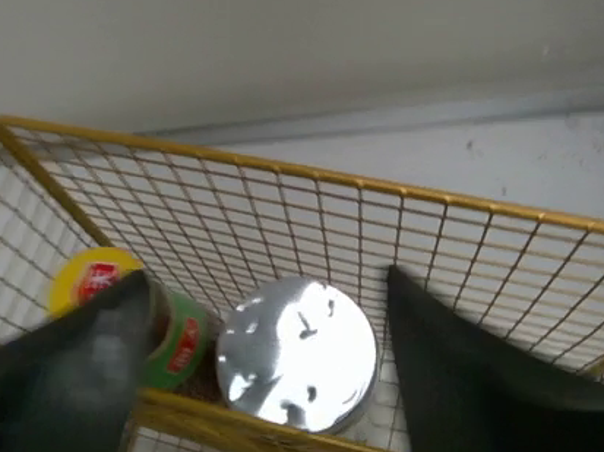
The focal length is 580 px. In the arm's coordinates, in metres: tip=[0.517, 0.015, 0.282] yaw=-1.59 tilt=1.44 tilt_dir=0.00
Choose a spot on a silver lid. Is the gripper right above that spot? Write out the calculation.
Silver lid: pixel (297, 354)
Spot straight below the gripper: (297, 354)
Error right in the picture ~ 0.001 m
Error up in the picture ~ 0.000 m
Picture right, in the arm's axes = (cos(yaw), sin(yaw)) = (cos(-1.59), sin(-1.59)) = (-0.019, -1.000)
Picture up, in the arm's axes = (-sin(yaw), cos(yaw)) = (1.000, -0.019)
Move = error right * picture right + error up * picture up = 0.001 * (-0.019, -1.000) + 0.000 * (1.000, -0.019) = (0.000, -0.001) m
Target = tip + move = (0.517, 0.015) + (0.000, -0.001) = (0.517, 0.014) m
Distance to move = sqrt(0.000**2 + (-0.001)**2) = 0.001 m
Lined up (within 0.02 m)? 0.001 < 0.02, so yes
